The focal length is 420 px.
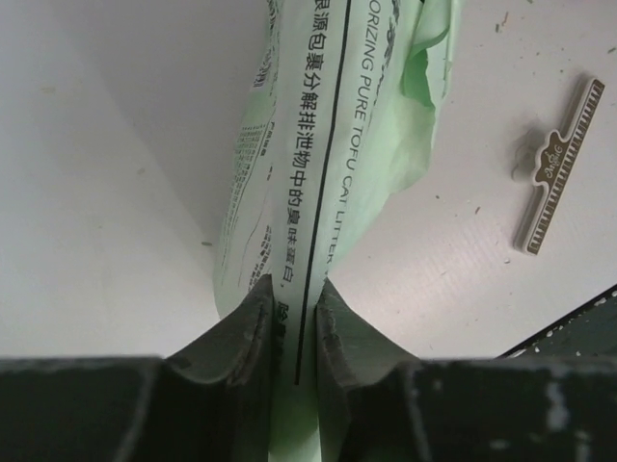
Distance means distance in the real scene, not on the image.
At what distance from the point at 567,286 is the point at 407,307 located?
0.142m

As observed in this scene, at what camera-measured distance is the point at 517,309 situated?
35.6 cm

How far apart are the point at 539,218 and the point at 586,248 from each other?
59mm

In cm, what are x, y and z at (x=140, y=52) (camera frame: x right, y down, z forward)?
(-12.4, -13.2, 30.1)

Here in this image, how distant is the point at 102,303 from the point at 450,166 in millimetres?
297

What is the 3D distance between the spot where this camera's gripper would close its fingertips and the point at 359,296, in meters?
0.199

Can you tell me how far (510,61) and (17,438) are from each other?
0.383 meters

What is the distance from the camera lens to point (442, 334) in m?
0.351

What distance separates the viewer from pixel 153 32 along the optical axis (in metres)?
0.301

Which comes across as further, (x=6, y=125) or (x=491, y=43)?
(x=491, y=43)

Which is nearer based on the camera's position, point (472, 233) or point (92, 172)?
point (92, 172)

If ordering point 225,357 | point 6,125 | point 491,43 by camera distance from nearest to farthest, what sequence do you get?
point 225,357, point 6,125, point 491,43

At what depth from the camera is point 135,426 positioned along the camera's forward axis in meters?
0.030

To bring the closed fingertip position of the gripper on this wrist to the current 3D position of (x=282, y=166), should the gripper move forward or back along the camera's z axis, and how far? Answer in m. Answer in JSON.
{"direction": "back", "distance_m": 0.032}

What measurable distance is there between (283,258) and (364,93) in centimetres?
5.0

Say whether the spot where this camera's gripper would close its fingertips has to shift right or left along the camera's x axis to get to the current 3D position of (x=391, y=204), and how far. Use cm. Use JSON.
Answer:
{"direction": "right", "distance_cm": 7.2}

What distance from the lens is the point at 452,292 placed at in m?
0.348

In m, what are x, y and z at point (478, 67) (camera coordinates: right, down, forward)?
(0.134, -0.129, 0.329)

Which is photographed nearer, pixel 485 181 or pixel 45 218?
pixel 45 218

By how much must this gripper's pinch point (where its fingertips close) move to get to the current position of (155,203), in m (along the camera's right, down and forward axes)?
(-0.112, -0.040, 0.165)

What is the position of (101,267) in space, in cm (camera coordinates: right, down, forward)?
(-16.0, 2.8, 31.6)

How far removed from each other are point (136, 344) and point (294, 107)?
0.277 metres

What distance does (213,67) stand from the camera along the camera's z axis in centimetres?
30.8

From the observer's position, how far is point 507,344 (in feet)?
1.175

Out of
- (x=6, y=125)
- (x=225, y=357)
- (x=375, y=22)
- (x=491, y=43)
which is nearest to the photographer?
(x=225, y=357)

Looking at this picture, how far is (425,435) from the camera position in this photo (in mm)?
30

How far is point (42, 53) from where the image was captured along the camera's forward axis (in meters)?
0.294
